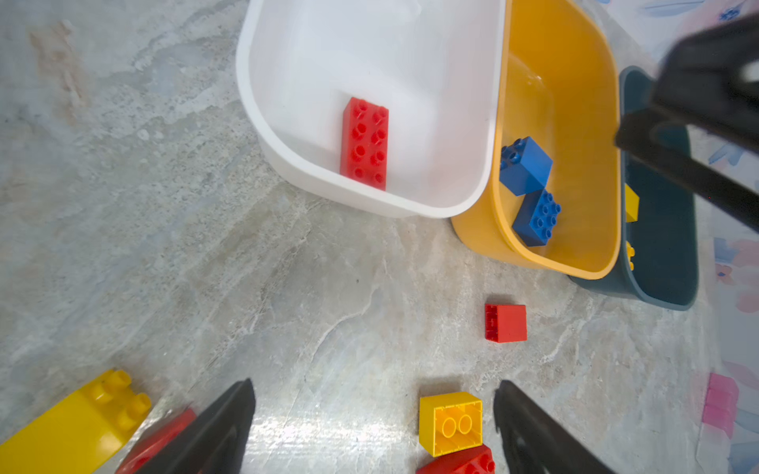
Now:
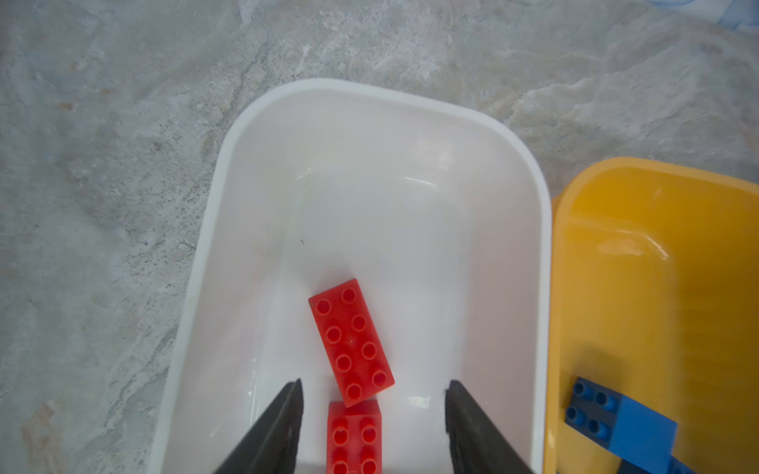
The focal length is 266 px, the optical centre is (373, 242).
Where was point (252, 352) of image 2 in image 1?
[283, 48]
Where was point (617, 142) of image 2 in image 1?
hidden
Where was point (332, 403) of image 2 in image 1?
[346, 111]
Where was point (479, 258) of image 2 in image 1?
[451, 44]
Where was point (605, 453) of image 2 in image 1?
[513, 198]
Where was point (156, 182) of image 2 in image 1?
out of view
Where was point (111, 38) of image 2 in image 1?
out of view
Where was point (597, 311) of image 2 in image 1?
[513, 114]
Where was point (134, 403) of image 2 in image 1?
[165, 56]
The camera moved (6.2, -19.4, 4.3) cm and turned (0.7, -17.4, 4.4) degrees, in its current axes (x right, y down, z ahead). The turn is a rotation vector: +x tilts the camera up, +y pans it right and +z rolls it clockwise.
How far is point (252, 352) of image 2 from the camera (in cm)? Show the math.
Match in image 1: (283, 48)
Lens distortion: small, but non-square pixels can throw off triangulation
Depth ≈ 16.8 cm
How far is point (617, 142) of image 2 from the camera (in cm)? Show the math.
Match in image 1: hidden, so can't triangulate
Depth ≈ 22.2 cm
